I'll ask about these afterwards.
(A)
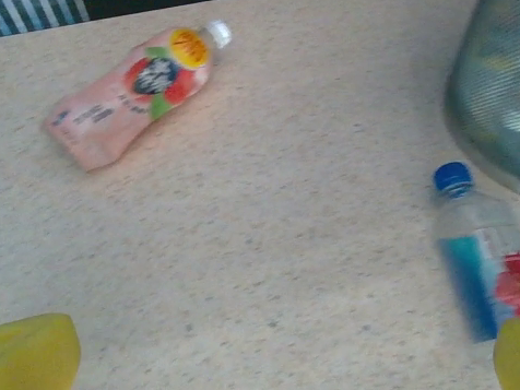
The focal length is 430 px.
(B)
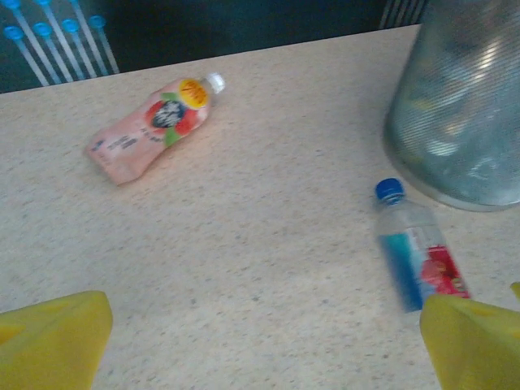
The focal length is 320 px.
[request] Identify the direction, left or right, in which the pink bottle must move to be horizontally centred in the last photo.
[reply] Right
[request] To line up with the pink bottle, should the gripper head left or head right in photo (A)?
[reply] Left
